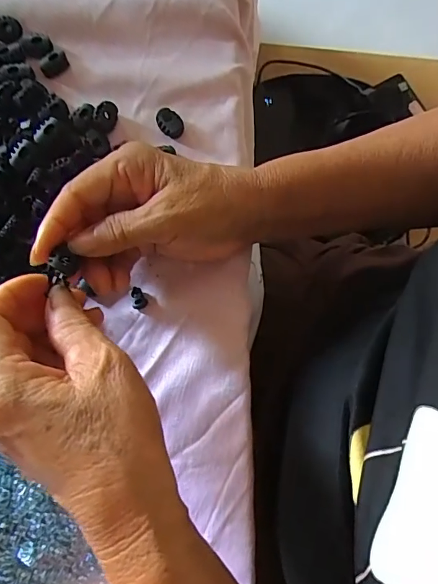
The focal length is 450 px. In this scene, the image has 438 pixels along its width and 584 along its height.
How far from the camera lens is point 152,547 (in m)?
0.185

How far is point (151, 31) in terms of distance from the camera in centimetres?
34.7

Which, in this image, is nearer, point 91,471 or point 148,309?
point 91,471

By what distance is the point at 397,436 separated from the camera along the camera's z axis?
0.727ft

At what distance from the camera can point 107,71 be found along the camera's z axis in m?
0.347

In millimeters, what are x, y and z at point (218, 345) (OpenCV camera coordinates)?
(-1, 37, 310)

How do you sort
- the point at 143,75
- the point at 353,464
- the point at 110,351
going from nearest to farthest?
the point at 110,351 → the point at 353,464 → the point at 143,75

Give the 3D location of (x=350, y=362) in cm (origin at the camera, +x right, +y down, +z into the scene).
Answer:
(8.1, 4.4, 27.7)

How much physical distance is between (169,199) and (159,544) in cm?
17.2

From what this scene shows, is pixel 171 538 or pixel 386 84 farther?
pixel 386 84

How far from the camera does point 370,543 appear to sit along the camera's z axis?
216 mm

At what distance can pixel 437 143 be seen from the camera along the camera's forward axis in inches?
11.47

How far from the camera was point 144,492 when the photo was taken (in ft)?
0.622

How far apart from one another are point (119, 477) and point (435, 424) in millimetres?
142

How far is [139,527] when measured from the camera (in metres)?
0.187

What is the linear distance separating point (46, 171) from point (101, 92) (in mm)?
81

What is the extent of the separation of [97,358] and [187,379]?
0.347 feet

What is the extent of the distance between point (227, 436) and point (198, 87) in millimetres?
258

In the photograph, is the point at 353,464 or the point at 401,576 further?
the point at 353,464

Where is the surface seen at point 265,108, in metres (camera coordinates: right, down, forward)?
(0.059, -0.234, 0.575)

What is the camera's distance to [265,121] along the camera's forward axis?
57.7cm

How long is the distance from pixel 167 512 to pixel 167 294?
6.01 inches

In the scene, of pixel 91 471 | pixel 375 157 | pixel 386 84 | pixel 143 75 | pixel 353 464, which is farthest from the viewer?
pixel 386 84
